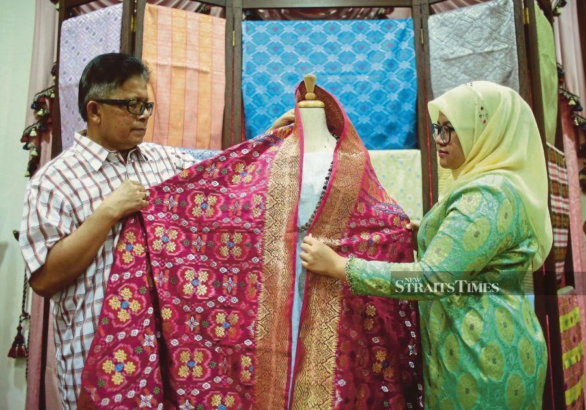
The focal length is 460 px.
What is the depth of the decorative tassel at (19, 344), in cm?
295.5
